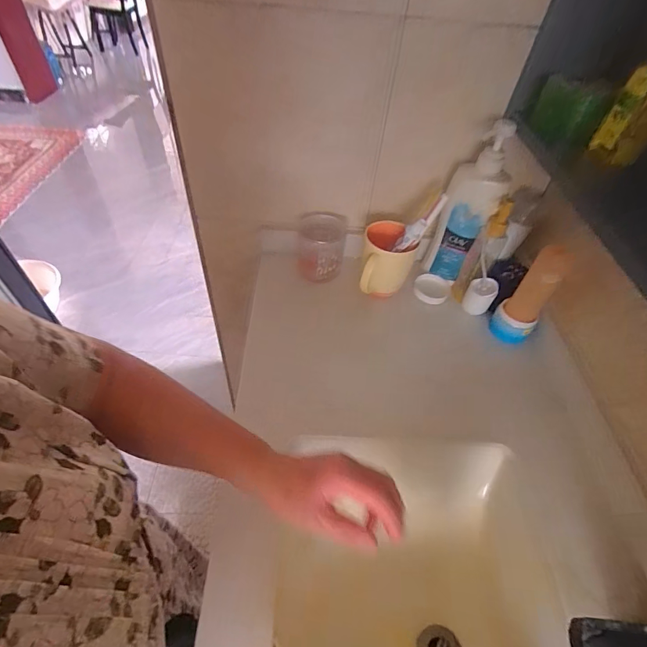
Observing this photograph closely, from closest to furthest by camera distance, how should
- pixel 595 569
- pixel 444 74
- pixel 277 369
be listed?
pixel 595 569 → pixel 444 74 → pixel 277 369

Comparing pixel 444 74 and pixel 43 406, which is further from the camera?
pixel 444 74

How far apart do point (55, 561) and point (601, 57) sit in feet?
2.237

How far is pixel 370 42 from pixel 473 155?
206 millimetres

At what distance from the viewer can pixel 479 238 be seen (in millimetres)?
584

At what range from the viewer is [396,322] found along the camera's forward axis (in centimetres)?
75.0

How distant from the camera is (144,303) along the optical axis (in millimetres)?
1769

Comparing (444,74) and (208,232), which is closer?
(444,74)

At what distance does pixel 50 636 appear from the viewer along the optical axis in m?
0.174

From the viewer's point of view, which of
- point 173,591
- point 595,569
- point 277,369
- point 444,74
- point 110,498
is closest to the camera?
point 110,498

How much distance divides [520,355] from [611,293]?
0.569 ft

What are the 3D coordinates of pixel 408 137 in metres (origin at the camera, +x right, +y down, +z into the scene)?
(0.142, -0.314, 0.649)

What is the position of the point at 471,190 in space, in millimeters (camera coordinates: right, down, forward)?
(211, -190, 550)

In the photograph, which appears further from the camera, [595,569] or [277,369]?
[277,369]

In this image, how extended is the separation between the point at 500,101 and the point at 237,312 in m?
0.614

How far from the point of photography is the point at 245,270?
75.9 centimetres

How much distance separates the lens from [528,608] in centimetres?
44.1

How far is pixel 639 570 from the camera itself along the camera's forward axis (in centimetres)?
39.7

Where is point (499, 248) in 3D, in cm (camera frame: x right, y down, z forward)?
(27.1, -11.4, 58.8)

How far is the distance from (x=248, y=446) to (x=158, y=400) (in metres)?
0.096

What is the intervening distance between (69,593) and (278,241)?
57.7 cm

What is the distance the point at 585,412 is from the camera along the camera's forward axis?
505 mm

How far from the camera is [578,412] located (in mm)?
516
